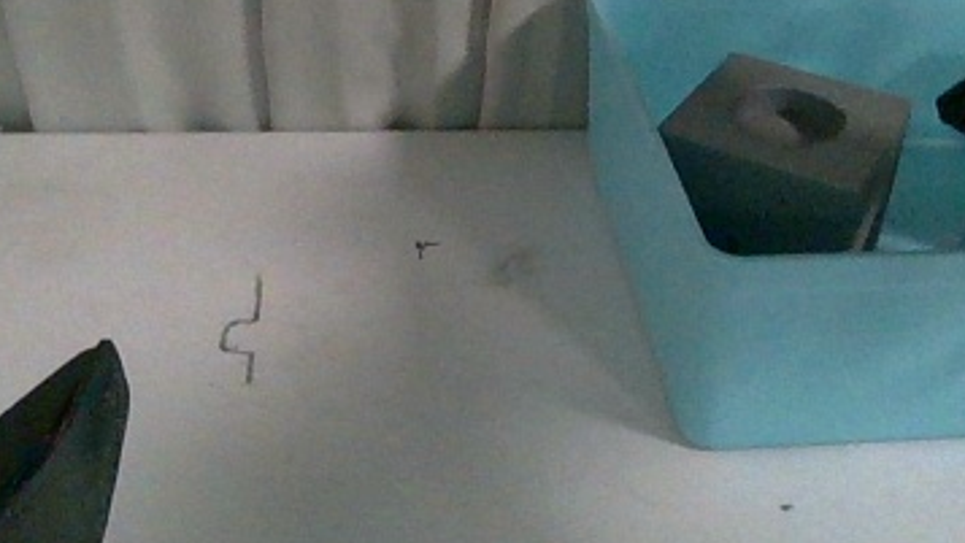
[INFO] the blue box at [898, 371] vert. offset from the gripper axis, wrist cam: Down by 20.9 cm.
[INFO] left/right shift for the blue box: Right by 16.1 cm.
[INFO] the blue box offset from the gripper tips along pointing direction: 22.5 cm.
